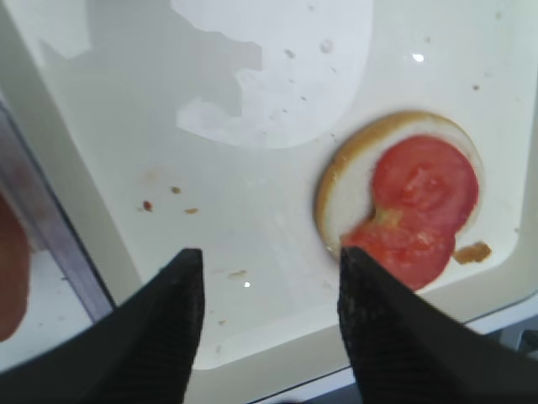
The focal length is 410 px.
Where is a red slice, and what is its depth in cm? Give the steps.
Pixel: (424, 180)
Edges: (374, 176), (477, 189)
Span in pixels = √((477 - 374)² + (189 - 176)²) = 104 px
Physical span ≈ 5.4 cm
Depth = focal length × physical span / span in pixels = 410 × 5.4 / 104 = 21.3 cm
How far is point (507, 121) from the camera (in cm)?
22.9
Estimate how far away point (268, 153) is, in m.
0.20
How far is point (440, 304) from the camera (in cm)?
27.3
